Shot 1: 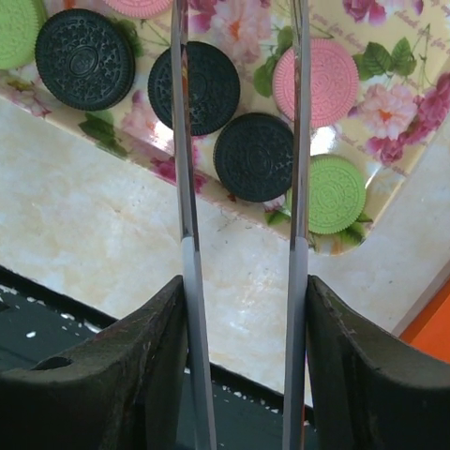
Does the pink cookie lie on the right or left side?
right
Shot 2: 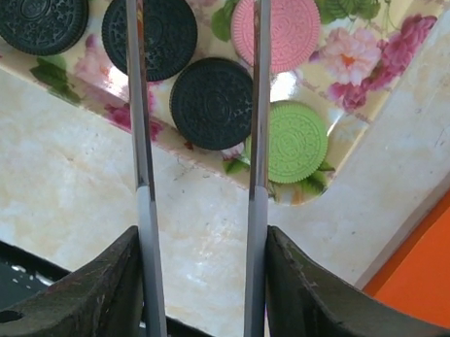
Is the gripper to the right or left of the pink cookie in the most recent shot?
left
